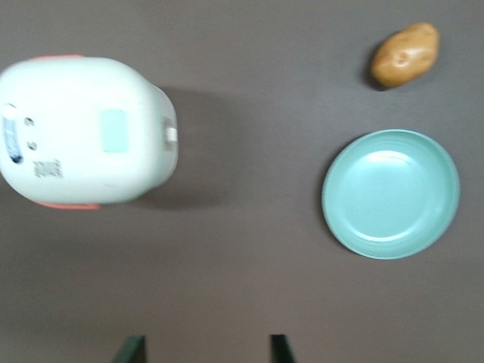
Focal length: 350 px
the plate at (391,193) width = 21 centimetres
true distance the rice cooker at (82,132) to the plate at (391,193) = 44 centimetres
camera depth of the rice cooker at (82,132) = 38 centimetres
